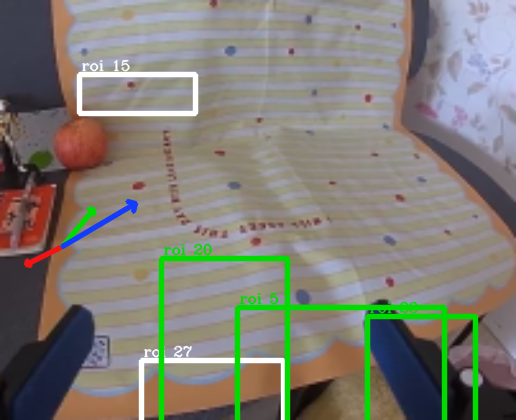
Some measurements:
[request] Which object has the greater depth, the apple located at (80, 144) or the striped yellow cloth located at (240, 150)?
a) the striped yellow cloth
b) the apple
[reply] a) the striped yellow cloth
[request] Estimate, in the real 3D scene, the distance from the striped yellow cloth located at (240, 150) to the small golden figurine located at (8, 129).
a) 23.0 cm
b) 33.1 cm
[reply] b) 33.1 cm
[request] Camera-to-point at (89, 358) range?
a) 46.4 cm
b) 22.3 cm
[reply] b) 22.3 cm
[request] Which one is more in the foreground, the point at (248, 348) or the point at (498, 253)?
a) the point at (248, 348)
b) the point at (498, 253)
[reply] a) the point at (248, 348)
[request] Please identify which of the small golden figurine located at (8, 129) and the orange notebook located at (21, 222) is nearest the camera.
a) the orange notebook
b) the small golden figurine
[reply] a) the orange notebook
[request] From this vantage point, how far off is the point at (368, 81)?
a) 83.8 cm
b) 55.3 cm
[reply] b) 55.3 cm
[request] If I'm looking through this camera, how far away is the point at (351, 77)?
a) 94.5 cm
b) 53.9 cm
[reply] b) 53.9 cm
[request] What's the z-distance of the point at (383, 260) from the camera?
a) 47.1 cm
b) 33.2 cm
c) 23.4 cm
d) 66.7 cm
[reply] b) 33.2 cm
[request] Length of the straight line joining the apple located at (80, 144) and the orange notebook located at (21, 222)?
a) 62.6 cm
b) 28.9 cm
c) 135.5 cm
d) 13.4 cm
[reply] d) 13.4 cm
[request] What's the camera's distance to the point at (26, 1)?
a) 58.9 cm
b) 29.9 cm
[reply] b) 29.9 cm
